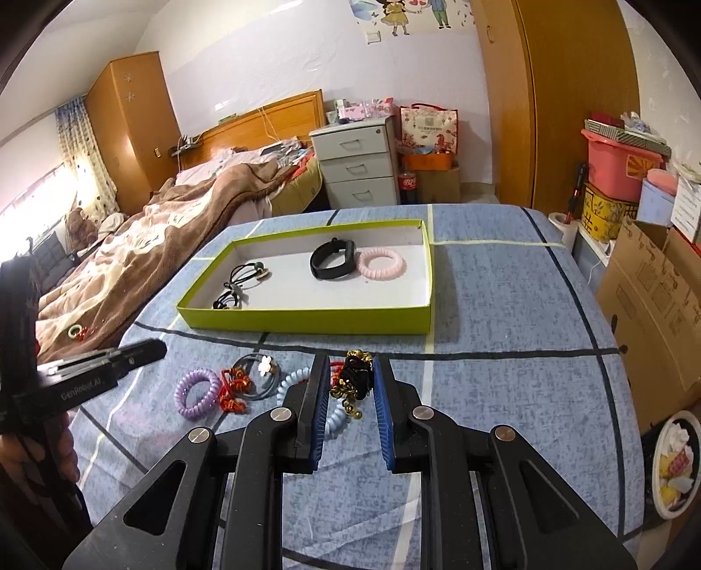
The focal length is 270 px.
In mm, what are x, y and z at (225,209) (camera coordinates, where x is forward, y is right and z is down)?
(779, -398, -276)

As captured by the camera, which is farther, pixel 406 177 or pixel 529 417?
pixel 406 177

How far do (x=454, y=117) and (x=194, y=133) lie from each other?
2.100 meters

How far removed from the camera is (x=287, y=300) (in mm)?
288

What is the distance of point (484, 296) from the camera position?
0.234 m

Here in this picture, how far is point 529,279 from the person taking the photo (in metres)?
0.234

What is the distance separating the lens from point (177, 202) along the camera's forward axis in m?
1.264

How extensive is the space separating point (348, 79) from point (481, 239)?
5.455 ft

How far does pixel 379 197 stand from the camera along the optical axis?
1.378 m

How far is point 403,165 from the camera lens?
1.421 m

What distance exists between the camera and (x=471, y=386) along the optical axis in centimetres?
17.1

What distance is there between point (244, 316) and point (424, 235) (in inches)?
8.14

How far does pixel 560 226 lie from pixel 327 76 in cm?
159.8

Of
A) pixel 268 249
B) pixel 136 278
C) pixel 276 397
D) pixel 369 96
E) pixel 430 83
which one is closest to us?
pixel 276 397

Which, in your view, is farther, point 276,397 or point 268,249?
point 268,249

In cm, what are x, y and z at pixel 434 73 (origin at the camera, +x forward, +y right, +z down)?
(115.8, 51.9, -133.6)

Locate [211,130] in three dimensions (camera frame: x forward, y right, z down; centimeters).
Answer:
(167.7, -110.3, -132.1)

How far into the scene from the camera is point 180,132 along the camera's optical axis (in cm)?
181.0

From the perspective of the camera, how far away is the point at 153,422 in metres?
0.189

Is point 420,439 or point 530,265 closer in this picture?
point 420,439

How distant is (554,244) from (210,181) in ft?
5.273

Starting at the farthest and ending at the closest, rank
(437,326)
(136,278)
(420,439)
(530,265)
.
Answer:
(136,278) → (530,265) → (437,326) → (420,439)

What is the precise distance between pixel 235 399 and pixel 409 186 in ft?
4.852
